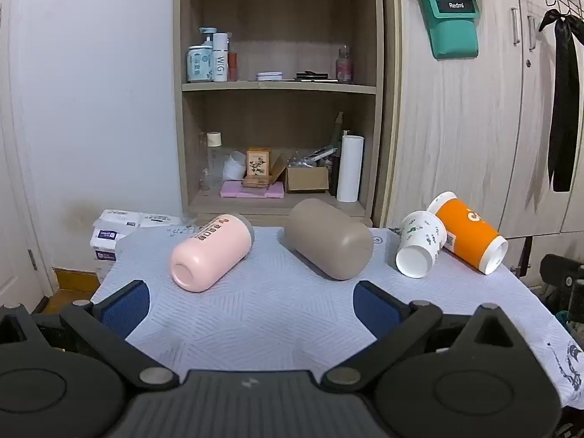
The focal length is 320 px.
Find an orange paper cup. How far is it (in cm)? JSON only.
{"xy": [469, 236], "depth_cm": 37.8}
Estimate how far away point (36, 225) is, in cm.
124.5
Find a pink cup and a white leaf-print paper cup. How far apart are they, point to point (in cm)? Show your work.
Pink cup: pixel (212, 258), depth ~ 34.8 cm
White leaf-print paper cup: pixel (420, 243), depth ~ 35.6 cm
Difference across the image ~ 25.6 cm
Depth difference = 35.6 - 34.8 = 0.8 cm
Total distance = sqrt(difference across the image**2 + depth difference**2) = sqrt(25.6**2 + 0.8**2) = 25.6 cm
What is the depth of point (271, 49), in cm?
88.9
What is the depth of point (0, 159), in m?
1.005
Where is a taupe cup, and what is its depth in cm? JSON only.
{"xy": [330, 238], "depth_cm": 36.2}
